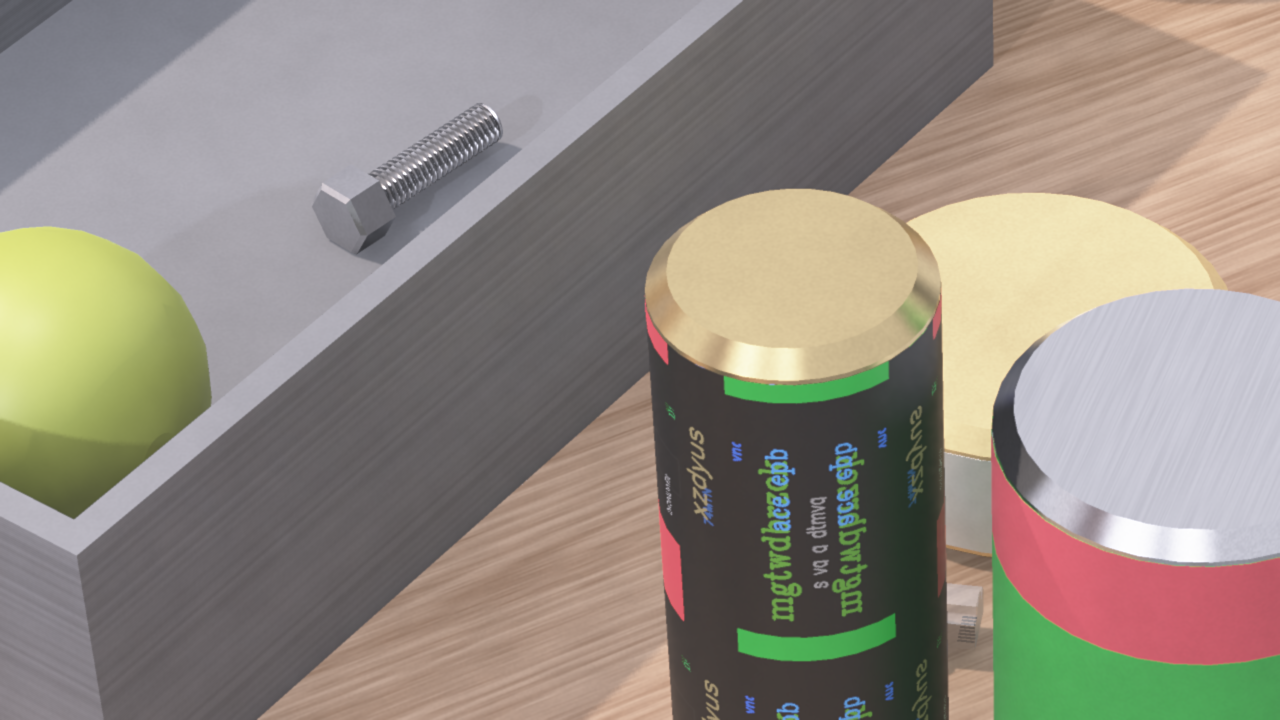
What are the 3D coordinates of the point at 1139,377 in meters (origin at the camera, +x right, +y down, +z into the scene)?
(0.090, 0.003, 0.929)

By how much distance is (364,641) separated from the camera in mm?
1047

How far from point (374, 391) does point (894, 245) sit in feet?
0.47

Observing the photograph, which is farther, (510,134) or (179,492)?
(510,134)

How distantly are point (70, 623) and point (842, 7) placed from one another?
0.24 meters

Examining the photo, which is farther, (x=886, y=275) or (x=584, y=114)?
(x=584, y=114)

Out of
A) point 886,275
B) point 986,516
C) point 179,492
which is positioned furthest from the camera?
point 986,516

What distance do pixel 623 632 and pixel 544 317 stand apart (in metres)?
0.07

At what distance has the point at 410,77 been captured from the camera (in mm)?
1187

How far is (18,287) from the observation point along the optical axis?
1.03m

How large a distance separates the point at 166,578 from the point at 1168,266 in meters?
0.23

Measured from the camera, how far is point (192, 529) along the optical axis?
0.99 metres

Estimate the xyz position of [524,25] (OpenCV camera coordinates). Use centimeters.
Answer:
(-2.7, -7.8, 120.0)

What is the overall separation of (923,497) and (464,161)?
246 mm

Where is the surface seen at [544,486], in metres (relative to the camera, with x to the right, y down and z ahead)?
(-0.020, 0.027, 1.081)

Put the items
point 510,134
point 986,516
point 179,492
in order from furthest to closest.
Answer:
1. point 510,134
2. point 986,516
3. point 179,492

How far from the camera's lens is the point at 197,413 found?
3.429 feet

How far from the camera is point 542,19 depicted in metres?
1.20

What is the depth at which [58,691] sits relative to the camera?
0.99 metres

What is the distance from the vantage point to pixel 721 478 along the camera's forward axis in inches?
36.32

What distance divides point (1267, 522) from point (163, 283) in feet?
0.85

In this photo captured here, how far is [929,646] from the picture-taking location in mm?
961

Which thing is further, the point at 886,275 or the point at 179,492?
the point at 179,492
